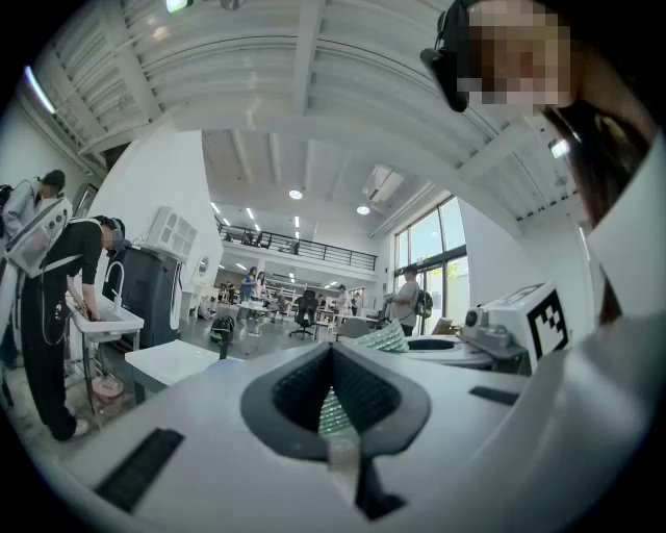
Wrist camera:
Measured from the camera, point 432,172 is 141 centimeters away.
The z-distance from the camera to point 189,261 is 282 centimeters.
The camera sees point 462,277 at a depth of 330 centimeters.
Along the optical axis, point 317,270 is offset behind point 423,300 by 475 centimeters.
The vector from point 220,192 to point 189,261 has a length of 530 centimeters.
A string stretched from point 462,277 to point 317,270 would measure 539 centimeters.
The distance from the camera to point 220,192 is 620 centimeters.
